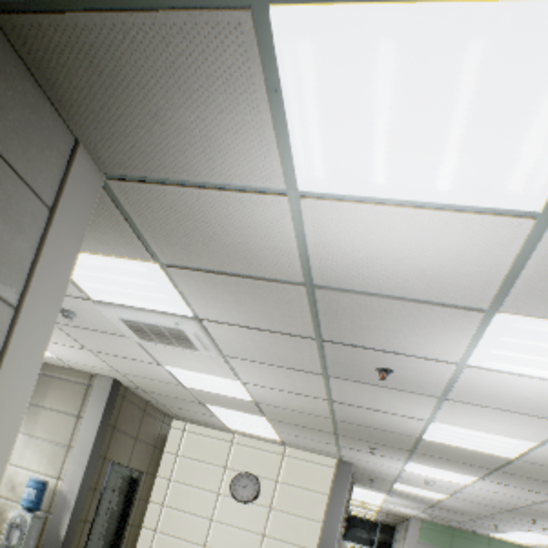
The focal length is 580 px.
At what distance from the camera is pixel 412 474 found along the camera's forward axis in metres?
9.83

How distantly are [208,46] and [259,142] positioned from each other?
50cm

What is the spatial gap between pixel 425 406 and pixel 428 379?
911mm

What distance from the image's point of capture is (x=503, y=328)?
3.62 m

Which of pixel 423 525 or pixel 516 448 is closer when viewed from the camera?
pixel 516 448

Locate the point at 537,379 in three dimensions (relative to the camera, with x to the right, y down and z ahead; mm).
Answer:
(1765, 760, 4272)

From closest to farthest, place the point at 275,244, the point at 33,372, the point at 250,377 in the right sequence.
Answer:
1. the point at 33,372
2. the point at 275,244
3. the point at 250,377

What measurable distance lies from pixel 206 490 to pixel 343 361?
264 inches

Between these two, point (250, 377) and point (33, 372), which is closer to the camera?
point (33, 372)

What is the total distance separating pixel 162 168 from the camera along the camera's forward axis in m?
2.80

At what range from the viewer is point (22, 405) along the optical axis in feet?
8.11

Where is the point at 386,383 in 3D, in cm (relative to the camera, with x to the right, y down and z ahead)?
(95, 98, 521)

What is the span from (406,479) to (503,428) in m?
5.45

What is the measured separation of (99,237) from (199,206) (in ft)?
3.20

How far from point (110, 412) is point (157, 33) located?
283 inches

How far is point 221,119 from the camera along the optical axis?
240 cm

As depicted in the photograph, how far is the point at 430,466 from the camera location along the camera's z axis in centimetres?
870

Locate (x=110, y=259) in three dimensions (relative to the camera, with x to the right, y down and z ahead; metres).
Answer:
(-1.15, -0.09, 4.00)

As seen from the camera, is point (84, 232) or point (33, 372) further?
point (84, 232)

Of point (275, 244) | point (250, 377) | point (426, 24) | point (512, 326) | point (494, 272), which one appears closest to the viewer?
point (426, 24)

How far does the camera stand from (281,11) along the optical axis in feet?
6.24

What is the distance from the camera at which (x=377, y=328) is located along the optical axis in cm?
407

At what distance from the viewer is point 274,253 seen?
3.37m
